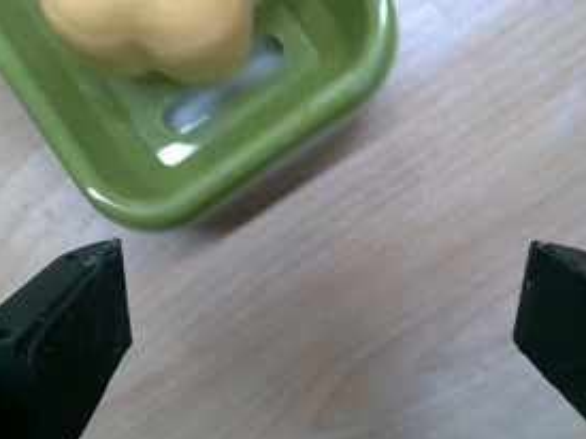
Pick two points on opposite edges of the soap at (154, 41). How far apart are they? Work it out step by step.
Real size ≈ 4.7 cm
Edge pixels: (64, 41), (250, 41)
Size in the image = 250 − 64 = 186 px
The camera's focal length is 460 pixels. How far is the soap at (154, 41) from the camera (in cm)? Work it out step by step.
Distance from the camera = focal length × real size ÷ size in the image = 460 × 4.7 ÷ 186 = 11.6 cm
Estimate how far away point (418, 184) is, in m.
0.149
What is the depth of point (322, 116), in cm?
11.7
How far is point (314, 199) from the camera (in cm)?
15.2
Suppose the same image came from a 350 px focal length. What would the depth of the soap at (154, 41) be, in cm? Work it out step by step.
Distance from the camera = focal length × real size ÷ size in the image = 350 × 4.7 ÷ 186 = 8.8 cm
